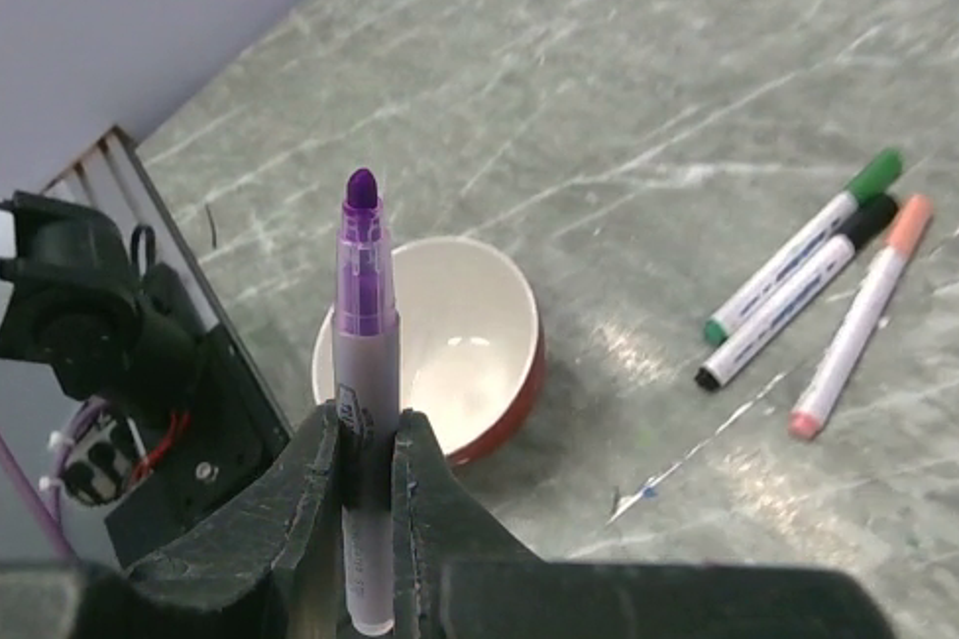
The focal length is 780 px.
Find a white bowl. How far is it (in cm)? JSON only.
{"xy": [472, 337], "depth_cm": 40.5}
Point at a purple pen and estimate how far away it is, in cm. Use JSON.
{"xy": [368, 321], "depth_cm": 12.0}
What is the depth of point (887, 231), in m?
0.351
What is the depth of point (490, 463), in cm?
38.9
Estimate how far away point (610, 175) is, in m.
0.433
